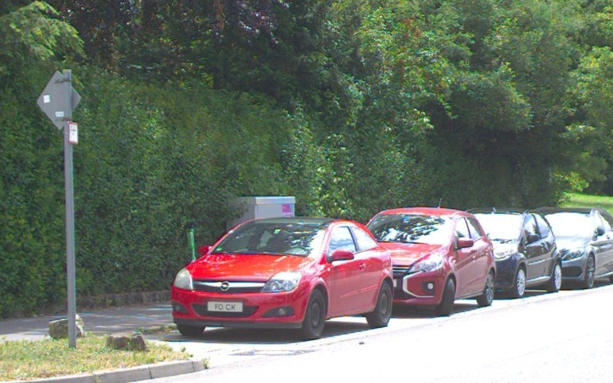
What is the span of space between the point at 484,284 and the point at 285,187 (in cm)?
476

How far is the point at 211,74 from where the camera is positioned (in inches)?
1489

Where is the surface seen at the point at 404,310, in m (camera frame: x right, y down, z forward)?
(1.27, 1.53, 27.32)

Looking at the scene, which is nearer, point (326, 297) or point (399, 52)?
point (326, 297)

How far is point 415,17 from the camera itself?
43611 millimetres

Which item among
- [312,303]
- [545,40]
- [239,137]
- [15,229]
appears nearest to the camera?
[312,303]

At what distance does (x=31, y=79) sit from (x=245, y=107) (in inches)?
315

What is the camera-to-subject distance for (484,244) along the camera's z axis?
30358 mm

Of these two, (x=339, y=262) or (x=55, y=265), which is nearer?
(x=339, y=262)

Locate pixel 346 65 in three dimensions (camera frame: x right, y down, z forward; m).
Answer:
(0.74, -2.31, 39.41)

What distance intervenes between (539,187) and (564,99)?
420 centimetres

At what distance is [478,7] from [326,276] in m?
20.6

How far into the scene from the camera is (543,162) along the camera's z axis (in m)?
49.2

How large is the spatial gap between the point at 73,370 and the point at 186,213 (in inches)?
490

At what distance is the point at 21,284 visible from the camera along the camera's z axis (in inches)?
1035

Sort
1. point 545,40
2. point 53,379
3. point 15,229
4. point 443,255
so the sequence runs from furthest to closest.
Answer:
1. point 545,40
2. point 443,255
3. point 15,229
4. point 53,379

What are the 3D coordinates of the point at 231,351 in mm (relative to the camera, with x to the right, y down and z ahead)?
(-811, 1721, 23044)

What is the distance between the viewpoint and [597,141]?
48.6 m

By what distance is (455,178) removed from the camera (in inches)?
1693

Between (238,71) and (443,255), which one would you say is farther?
(238,71)

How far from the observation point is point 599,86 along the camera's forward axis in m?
43.9

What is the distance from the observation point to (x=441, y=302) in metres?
29.4

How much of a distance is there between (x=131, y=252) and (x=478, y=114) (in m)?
16.3
